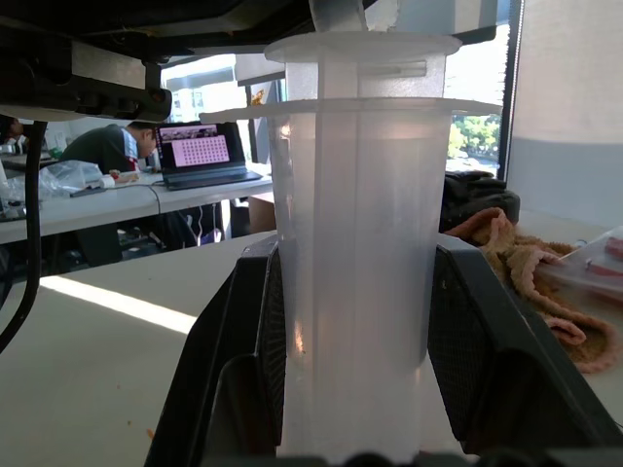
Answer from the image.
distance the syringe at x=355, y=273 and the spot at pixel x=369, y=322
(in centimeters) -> 1.2
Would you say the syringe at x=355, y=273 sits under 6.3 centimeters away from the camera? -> no
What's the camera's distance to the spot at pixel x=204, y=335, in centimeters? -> 6.5
